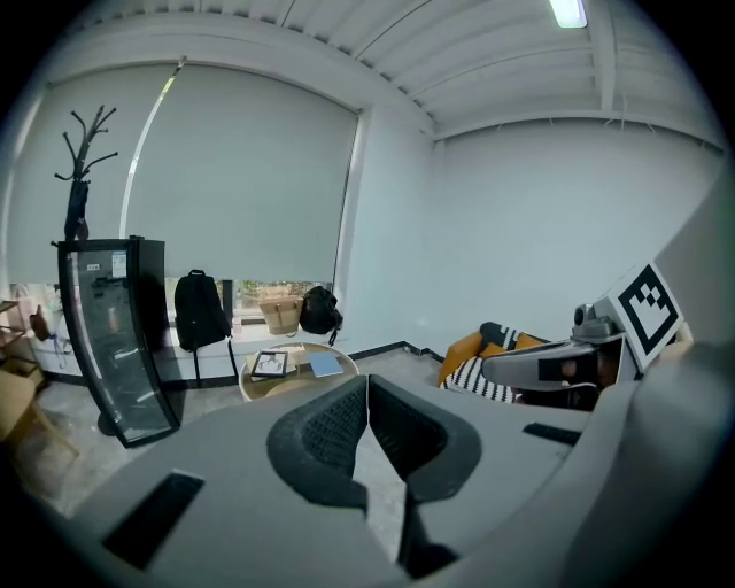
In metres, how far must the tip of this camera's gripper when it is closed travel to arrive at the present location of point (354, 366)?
0.934

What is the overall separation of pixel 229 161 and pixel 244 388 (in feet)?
5.000

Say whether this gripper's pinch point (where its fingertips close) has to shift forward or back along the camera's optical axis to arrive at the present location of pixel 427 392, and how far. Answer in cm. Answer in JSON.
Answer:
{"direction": "back", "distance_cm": 3.0}

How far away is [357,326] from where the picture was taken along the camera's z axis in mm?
1709

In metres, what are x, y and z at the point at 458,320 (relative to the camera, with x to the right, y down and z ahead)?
(1.019, 0.339, 1.811)

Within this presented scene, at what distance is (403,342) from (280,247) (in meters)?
1.829

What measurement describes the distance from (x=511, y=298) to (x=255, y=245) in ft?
7.600

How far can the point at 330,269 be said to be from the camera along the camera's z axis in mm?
1650

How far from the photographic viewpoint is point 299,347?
1071mm

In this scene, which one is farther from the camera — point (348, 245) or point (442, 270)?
point (442, 270)

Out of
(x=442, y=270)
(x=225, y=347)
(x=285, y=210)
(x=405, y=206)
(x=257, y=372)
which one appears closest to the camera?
(x=257, y=372)

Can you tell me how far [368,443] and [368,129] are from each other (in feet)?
8.407

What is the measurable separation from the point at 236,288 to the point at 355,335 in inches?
46.64

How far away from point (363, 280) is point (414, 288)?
30.89 inches

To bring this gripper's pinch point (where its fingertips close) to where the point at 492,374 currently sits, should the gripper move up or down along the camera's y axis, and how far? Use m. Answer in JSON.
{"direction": "down", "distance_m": 0.026}

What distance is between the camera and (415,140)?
1.674 meters

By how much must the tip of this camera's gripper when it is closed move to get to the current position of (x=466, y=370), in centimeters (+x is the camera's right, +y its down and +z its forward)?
(73.3, 54.5, 102.8)

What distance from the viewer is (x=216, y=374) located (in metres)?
0.997

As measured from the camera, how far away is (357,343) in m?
1.763

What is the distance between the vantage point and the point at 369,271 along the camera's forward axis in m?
1.648

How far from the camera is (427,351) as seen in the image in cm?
209.2

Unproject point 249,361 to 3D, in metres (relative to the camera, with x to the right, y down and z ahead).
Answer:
(-0.600, 0.358, 0.750)

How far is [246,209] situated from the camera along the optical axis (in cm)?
109.8

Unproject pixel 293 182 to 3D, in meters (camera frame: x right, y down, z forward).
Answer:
(-0.627, -0.919, 1.261)

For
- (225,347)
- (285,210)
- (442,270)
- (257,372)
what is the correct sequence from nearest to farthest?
(257,372) < (225,347) < (285,210) < (442,270)

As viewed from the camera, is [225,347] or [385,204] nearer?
[225,347]

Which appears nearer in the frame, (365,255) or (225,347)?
(225,347)
